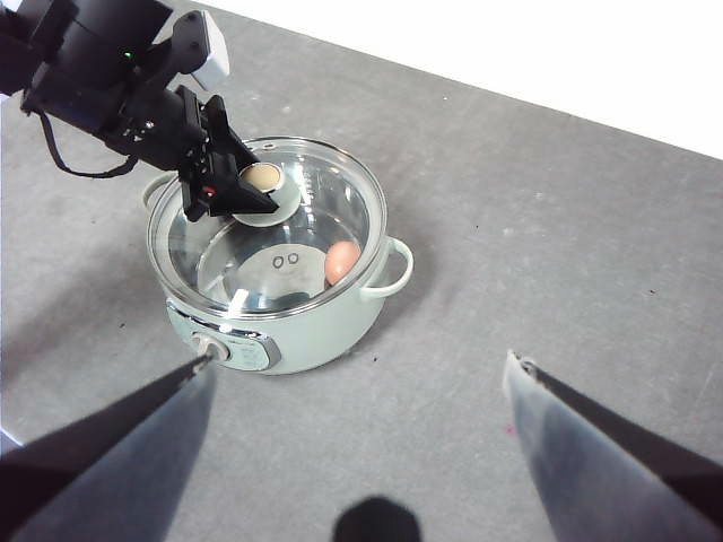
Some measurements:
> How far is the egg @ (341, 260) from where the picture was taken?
Depth: 54.6 centimeters.
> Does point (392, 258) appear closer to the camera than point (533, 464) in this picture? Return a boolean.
false
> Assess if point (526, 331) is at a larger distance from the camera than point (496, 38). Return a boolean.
false
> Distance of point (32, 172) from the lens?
Point (32, 172) sits about 73.7 centimeters away.
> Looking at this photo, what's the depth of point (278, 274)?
That's 60.0 centimeters.
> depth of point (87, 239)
Estimated at 66.7 centimeters.
